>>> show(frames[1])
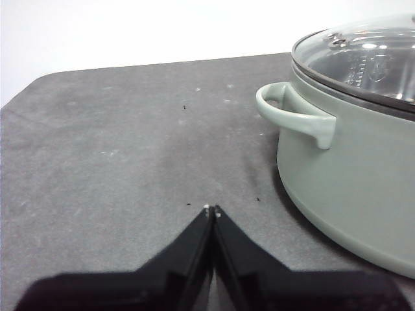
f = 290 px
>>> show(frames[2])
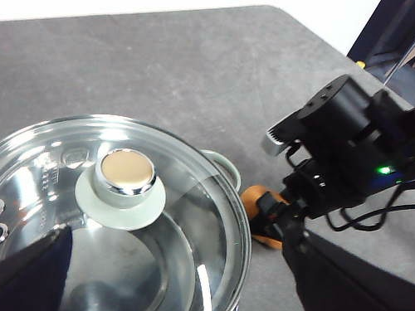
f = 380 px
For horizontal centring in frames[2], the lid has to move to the right.
